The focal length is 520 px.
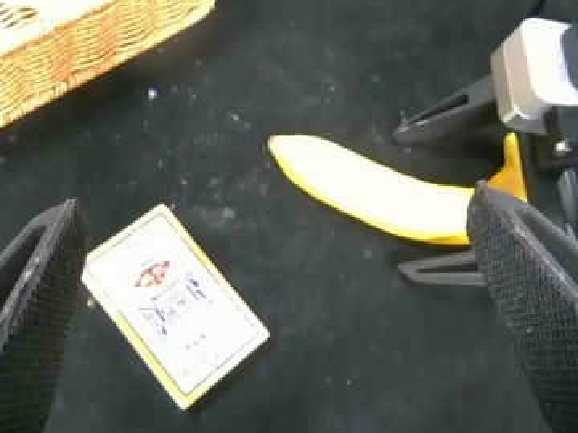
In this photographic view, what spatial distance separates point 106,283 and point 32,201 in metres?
0.07

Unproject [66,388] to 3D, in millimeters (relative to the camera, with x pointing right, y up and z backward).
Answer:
(-116, -90, -257)

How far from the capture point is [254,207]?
0.32m

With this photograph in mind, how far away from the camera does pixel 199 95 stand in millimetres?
340

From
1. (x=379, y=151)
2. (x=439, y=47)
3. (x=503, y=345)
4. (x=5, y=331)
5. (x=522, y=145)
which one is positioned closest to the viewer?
(x=5, y=331)

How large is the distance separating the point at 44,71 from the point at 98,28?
0.131ft

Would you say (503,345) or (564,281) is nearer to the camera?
(564,281)

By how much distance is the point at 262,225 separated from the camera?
32.0 cm

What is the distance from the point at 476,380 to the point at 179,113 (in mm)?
247

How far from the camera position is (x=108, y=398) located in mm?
261

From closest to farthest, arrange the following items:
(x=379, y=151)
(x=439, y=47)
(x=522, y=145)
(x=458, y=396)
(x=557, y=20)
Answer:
(x=522, y=145) < (x=458, y=396) < (x=379, y=151) < (x=439, y=47) < (x=557, y=20)

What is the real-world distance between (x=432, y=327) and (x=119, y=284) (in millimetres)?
189

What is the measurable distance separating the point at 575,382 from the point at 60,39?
28.1cm

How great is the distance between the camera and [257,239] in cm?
31.6

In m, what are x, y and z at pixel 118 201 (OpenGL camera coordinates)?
(-0.102, 0.009, -0.299)

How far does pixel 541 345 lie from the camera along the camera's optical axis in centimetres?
9.8

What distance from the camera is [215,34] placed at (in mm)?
360

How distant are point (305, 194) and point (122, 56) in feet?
0.49

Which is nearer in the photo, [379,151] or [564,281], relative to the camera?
[564,281]

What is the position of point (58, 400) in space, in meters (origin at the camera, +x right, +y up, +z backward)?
(-0.119, -0.095, -0.254)

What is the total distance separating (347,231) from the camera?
0.33 meters

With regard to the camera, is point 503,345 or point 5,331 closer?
point 5,331

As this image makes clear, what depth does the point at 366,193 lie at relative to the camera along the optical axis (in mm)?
319
